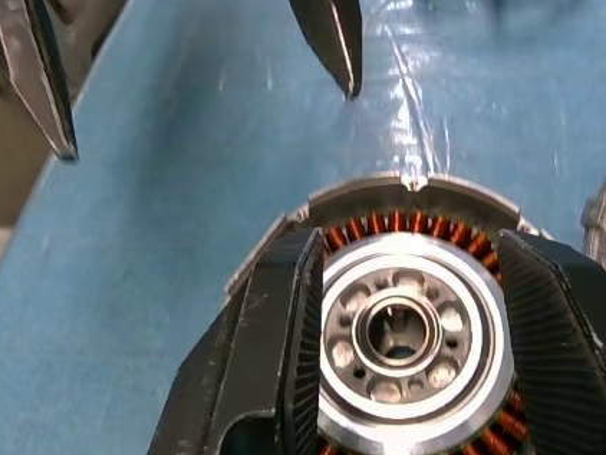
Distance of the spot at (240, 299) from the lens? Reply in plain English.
Somewhere near 3.1 inches.
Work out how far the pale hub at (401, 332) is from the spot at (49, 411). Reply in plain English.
Close to 4.6 inches.
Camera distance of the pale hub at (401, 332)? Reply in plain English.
The camera is 5.8 inches from the pale hub at (401, 332).
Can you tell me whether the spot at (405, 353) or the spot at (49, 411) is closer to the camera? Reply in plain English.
The spot at (405, 353), it seems.
